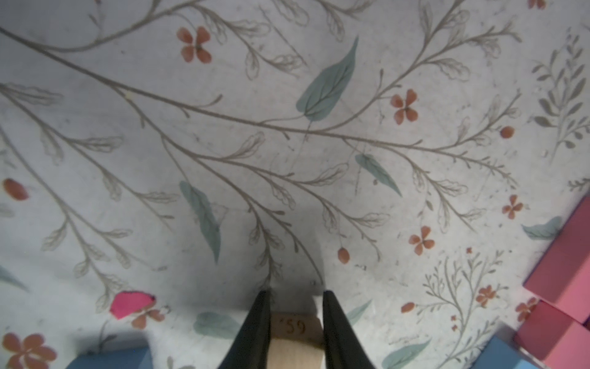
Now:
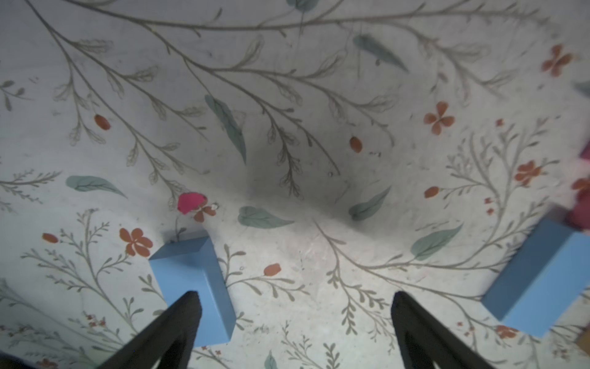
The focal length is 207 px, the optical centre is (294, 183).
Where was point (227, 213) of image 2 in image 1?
[180, 319]
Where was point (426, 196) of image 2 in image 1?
[402, 310]
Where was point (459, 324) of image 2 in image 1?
out of view
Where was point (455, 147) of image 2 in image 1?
[432, 267]
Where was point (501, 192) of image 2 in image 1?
[464, 311]
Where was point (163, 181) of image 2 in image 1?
[96, 274]
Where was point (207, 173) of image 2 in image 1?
[164, 270]
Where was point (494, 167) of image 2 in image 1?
[461, 288]
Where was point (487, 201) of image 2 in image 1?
[453, 318]
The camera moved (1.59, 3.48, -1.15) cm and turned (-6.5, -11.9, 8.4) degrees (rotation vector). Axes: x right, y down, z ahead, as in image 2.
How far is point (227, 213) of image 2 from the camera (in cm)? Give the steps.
Same point in image 1: (180, 319)
Lens distortion: small, but non-square pixels can throw off triangulation
Estimated depth: about 11.7 cm
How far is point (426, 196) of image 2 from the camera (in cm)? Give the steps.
Same point in image 1: (402, 310)
Lens distortion: small, but non-square pixels can throw off triangulation
Estimated depth: about 11.3 cm
